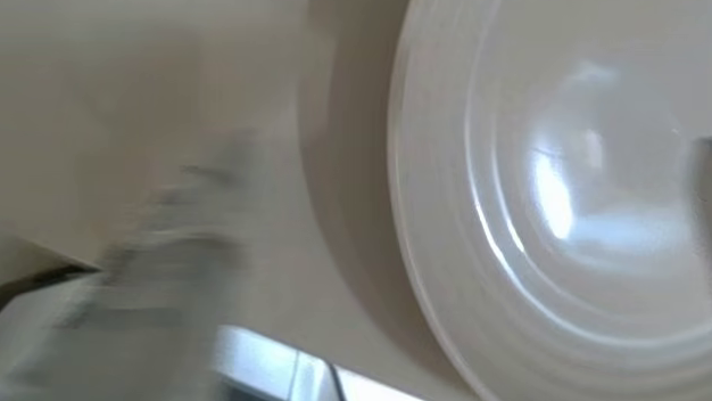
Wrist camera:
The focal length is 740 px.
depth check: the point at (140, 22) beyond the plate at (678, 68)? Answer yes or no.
No.
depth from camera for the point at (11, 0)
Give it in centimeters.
18 centimeters.
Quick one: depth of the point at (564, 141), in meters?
0.22 meters.
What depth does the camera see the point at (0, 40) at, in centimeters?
18 centimeters.
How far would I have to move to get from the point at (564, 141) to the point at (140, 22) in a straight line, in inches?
5 inches.
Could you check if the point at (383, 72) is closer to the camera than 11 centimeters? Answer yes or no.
No.
